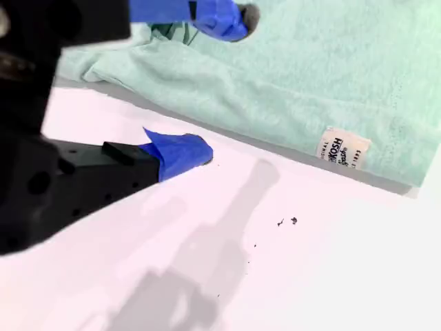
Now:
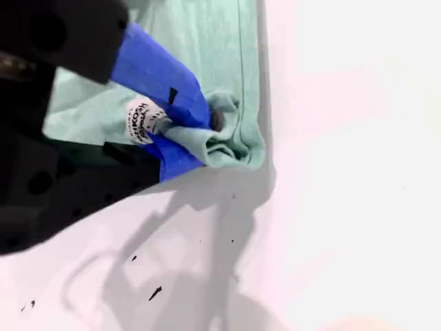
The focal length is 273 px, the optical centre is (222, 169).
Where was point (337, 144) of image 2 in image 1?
out of view
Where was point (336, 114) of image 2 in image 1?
out of view
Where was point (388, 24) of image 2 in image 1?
out of view
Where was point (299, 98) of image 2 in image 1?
out of view
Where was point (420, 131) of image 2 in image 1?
out of view
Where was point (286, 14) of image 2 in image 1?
out of view
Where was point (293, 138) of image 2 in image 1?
out of view
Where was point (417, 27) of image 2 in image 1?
out of view
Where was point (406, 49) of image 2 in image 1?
out of view
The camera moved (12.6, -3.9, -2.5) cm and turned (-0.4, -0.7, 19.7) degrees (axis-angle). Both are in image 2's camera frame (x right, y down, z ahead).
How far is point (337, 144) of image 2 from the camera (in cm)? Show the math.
Match in image 1: out of view, so can't triangulate
Depth ≈ 13.2 cm
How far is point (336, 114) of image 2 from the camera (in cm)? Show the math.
Match in image 1: out of view, so can't triangulate
Depth ≈ 13.4 cm
